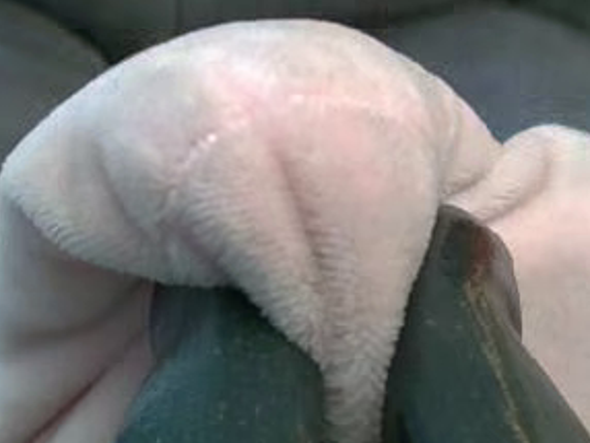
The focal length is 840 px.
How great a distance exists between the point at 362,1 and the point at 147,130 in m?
0.822

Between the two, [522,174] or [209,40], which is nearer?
[209,40]

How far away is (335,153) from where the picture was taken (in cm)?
6.7

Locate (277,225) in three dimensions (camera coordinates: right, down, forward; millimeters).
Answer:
(-1, 0, 65)

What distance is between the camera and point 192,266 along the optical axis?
0.070m

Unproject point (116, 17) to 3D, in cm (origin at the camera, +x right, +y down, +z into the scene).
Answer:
(-17.1, -19.6, 78.1)

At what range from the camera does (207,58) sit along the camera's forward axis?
75 millimetres

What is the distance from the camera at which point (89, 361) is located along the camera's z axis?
0.111 metres

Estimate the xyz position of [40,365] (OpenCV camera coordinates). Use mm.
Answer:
(-35, 20, 114)

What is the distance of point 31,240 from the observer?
0.317 ft

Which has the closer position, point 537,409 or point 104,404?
point 537,409

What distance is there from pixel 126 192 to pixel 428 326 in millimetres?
28

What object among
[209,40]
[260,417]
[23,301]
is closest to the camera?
[260,417]

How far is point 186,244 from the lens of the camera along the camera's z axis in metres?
0.069

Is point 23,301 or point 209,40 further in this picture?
point 23,301

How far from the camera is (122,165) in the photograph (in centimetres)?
7.3

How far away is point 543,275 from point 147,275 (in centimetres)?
5.3

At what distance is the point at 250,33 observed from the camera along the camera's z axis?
80 millimetres

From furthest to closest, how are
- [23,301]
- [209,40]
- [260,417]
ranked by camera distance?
[23,301]
[209,40]
[260,417]

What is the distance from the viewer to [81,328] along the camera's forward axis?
0.108 meters

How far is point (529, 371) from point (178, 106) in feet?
0.117

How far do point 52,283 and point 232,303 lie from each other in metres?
0.042

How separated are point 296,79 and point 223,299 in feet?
0.065
